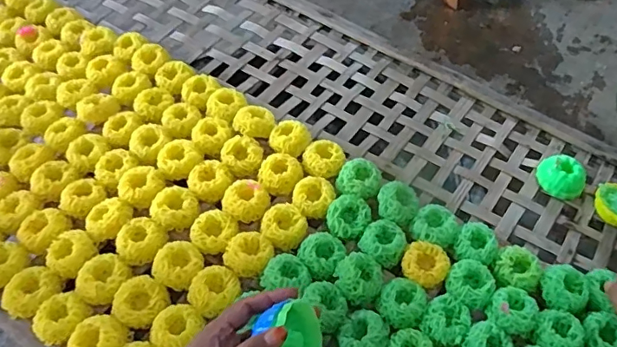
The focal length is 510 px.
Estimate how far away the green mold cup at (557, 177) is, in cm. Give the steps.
Edges: (535, 176), (587, 176)
True span ~ 6.6 cm
Span in pixels = 587 - 535 = 52 px
Distance = focal length * true span / span in pixels = 510 * 6.6 / 52 = 64.7 cm
